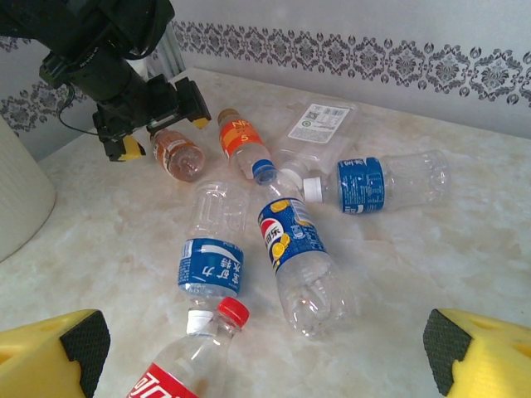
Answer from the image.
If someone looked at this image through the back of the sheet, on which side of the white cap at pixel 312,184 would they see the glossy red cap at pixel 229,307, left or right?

right

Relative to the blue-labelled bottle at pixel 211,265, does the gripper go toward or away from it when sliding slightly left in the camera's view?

toward

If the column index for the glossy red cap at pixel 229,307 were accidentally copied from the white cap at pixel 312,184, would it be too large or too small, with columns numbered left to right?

too large

